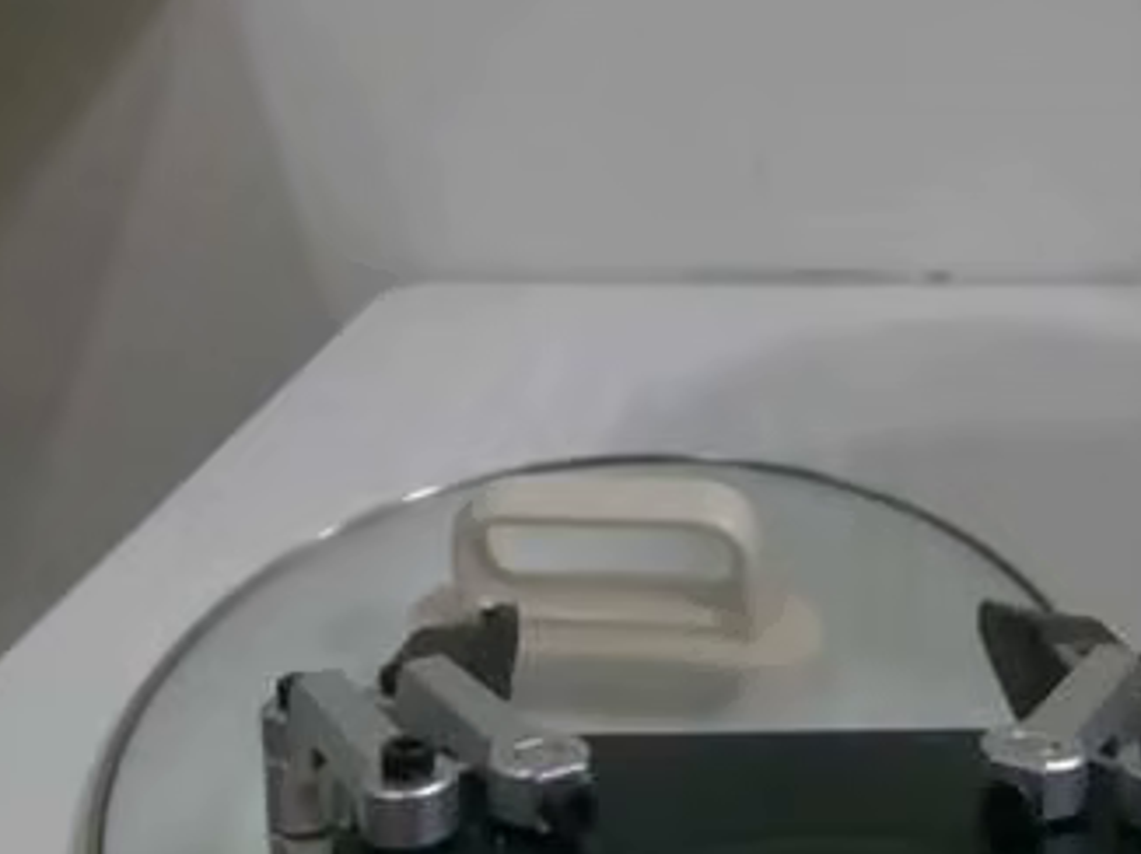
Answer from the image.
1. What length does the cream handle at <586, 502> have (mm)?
86
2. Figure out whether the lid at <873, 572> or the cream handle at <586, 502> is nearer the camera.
cream handle
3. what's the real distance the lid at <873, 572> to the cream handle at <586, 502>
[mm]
123
